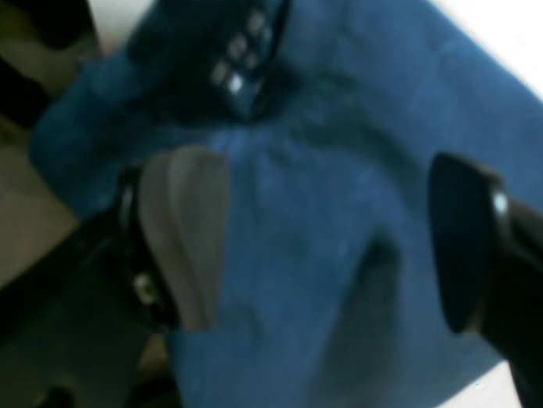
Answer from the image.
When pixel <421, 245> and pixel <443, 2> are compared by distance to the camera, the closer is pixel <421, 245>.
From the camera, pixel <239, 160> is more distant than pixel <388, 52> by 26 millimetres.
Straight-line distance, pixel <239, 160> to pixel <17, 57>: 1228 millimetres.
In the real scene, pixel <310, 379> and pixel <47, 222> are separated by 1093 millimetres, point to point.
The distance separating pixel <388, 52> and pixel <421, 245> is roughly 73 millimetres.
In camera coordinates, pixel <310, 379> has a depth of 156 millimetres.
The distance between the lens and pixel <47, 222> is 1104 millimetres.
